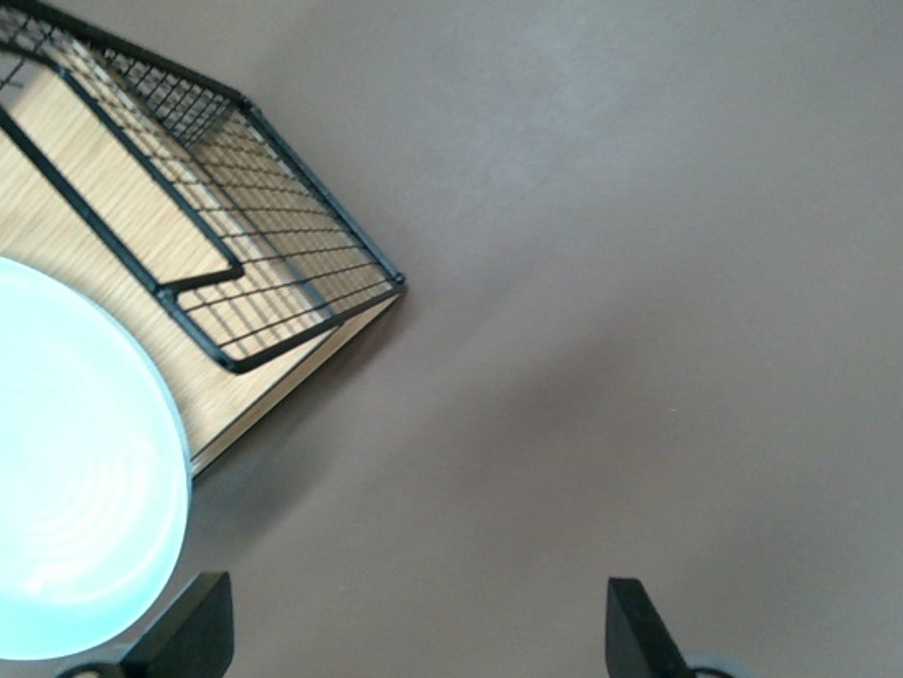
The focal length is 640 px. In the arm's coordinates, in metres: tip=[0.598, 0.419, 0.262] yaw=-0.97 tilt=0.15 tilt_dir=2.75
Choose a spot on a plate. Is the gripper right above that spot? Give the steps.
Plate: at (35, 474)
Where the gripper would land: (496, 371)
Gap right in the image: about -0.196 m
Gap up in the image: about -0.015 m
Image right, in the arm's axes = (cos(yaw), sin(yaw)) = (cos(-0.97), sin(-0.97)) = (0.565, -0.825)
Image up, in the arm's axes = (-sin(yaw), cos(yaw)) = (0.825, 0.565)
Move = gap right * image right + gap up * image up = -0.196 * (0.565, -0.825) + (-0.015) * (0.825, 0.565) = (-0.123, 0.153) m
Goal = tip + move = (0.598, 0.419) + (-0.123, 0.153) = (0.475, 0.572) m
Length of the move = sqrt((-0.123)^2 + 0.153^2) = 0.196 m
Lined up (within 0.02 m)? 0.196 >= 0.02, so no
